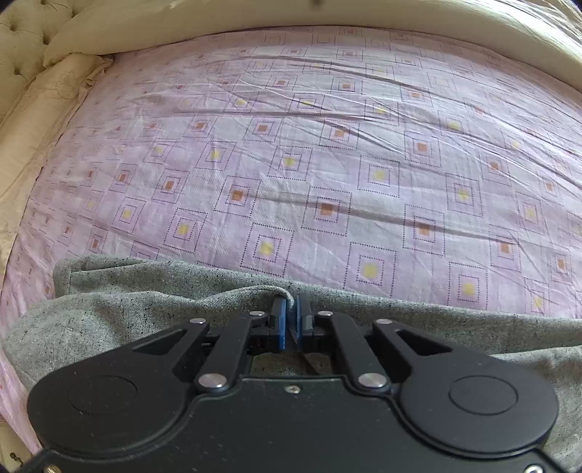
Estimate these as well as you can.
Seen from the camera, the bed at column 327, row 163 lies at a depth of 234 millimeters.
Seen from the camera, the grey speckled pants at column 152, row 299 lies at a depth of 172 millimeters.
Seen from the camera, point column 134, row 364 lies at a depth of 61 millimeters.
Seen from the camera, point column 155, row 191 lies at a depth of 256 millimeters.
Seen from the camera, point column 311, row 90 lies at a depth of 277 millimeters.
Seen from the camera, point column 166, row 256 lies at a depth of 225 millimeters.
